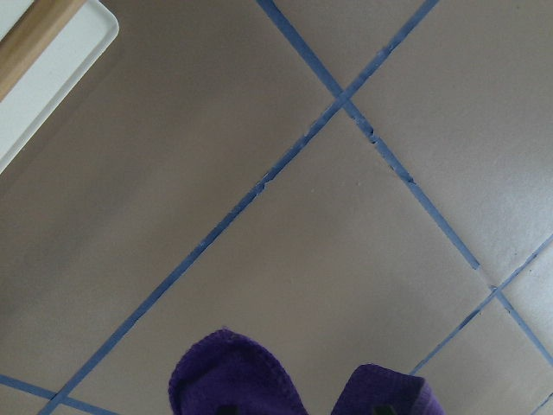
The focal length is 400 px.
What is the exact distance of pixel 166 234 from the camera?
0.362 m

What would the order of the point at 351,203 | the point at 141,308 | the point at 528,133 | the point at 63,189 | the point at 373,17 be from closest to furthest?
the point at 63,189 → the point at 373,17 → the point at 141,308 → the point at 351,203 → the point at 528,133

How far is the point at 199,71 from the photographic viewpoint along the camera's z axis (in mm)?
313

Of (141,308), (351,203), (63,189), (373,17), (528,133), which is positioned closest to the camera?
(63,189)

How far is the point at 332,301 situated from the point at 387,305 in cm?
8.5

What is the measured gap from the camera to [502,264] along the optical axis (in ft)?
1.819

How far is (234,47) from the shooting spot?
1.032ft

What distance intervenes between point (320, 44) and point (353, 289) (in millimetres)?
275

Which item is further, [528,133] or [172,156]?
[528,133]

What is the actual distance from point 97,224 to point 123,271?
0.053 m

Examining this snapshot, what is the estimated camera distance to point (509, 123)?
0.448 m

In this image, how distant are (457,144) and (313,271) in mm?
208

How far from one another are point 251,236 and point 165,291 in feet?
0.322

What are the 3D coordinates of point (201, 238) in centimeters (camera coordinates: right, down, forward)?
(-7.0, 2.6, 37.6)

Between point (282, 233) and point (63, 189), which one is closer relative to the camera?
point (63, 189)

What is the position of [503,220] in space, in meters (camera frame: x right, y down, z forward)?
(0.290, 0.013, 0.515)

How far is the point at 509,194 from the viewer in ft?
1.633

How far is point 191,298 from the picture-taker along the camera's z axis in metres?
0.400

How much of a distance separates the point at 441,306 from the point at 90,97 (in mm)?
491

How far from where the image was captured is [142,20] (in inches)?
11.22

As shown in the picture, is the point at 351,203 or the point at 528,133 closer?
the point at 351,203

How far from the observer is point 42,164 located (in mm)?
302

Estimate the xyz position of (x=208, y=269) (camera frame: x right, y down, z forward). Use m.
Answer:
(-0.067, 0.058, 0.393)
